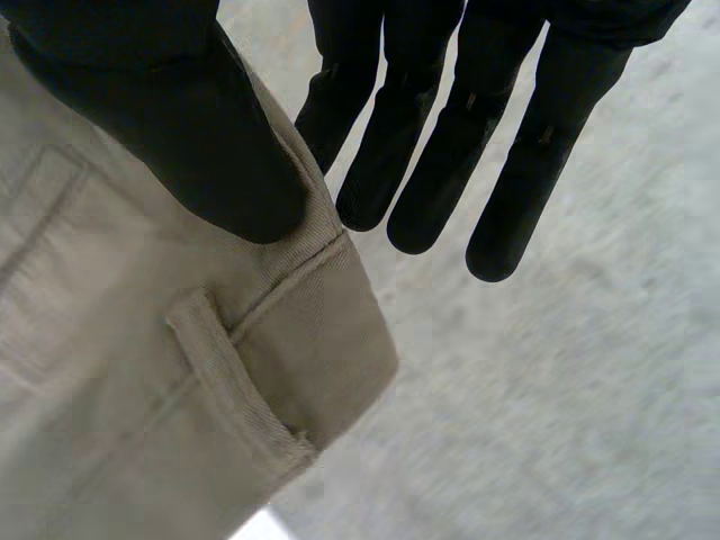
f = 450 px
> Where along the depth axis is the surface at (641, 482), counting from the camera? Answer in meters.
~0.509 m
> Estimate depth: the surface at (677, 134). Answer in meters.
~0.513 m
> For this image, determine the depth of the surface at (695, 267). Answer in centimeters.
~50.4 cm
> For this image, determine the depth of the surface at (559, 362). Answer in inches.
~21.3 in
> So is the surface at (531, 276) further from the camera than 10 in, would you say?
yes
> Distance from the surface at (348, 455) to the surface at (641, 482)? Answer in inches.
~14.1 in
